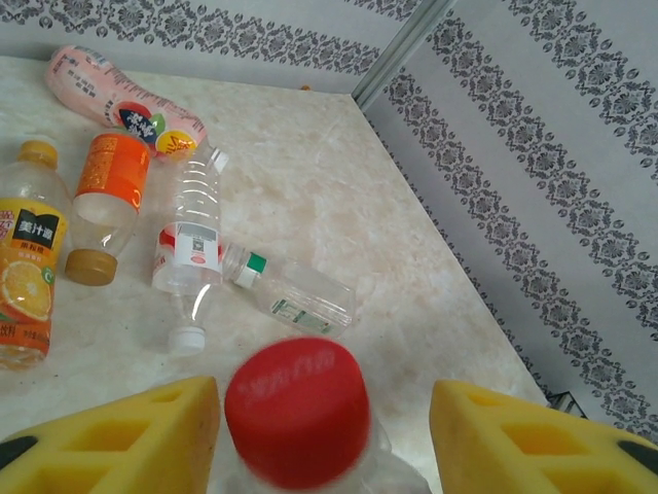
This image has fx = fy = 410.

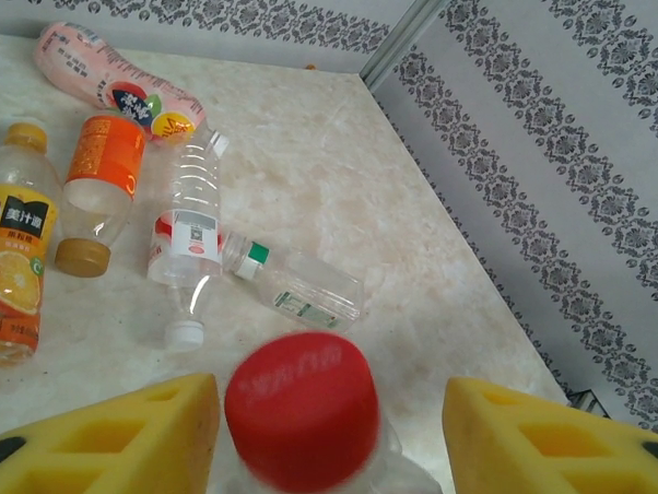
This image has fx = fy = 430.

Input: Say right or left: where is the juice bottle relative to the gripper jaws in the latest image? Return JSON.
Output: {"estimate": "left"}
